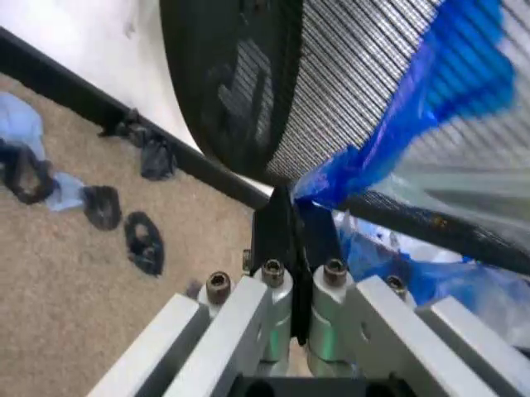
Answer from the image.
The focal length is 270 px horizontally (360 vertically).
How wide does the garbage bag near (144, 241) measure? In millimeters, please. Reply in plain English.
In reality, the garbage bag near (144, 241) is 57 millimeters wide.
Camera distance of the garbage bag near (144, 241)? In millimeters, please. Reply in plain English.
The garbage bag near (144, 241) sits 432 millimeters from the camera.
